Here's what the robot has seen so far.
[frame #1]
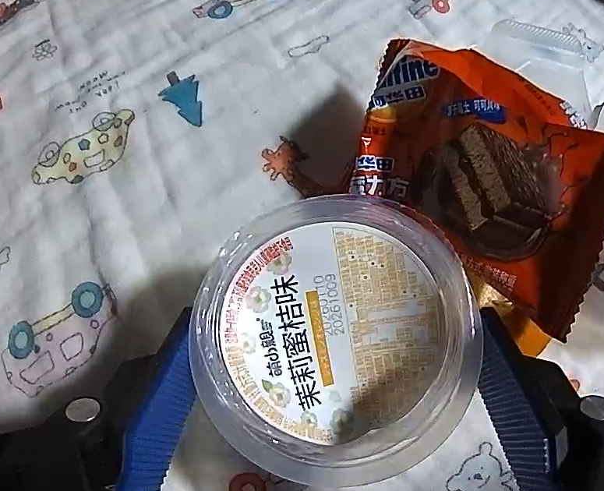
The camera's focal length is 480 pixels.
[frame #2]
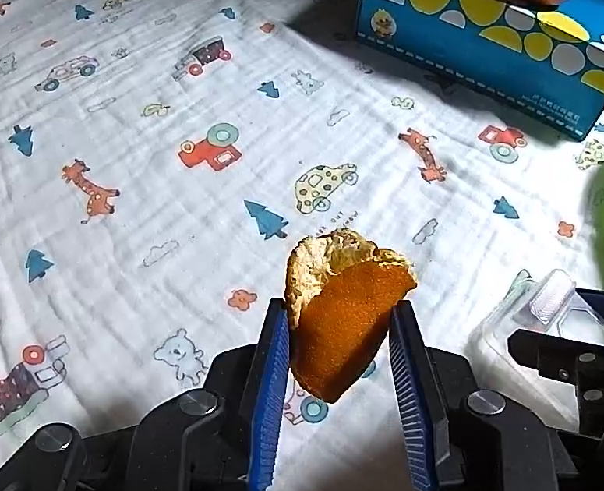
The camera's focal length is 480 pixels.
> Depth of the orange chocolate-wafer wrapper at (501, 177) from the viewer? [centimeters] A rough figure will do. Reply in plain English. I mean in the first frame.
Maybe 13 centimeters.
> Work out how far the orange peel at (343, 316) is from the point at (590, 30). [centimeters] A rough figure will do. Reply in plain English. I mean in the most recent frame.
About 32 centimeters.
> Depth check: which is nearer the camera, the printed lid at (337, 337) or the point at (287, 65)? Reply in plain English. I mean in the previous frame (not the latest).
The closer one is the printed lid at (337, 337).
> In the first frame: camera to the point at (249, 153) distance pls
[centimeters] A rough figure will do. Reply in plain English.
Approximately 18 centimeters.
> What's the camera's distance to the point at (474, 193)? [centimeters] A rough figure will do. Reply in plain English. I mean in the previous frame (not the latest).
I'd say 13 centimeters.
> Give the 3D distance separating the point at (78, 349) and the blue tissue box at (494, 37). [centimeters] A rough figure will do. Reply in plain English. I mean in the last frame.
Somewhere around 34 centimeters.
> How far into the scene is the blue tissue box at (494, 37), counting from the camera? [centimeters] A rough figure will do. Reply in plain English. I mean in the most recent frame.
The depth is 31 centimeters.
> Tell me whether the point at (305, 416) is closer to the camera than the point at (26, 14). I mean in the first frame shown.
yes
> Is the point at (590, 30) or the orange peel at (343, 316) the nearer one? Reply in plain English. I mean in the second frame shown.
It's the orange peel at (343, 316).
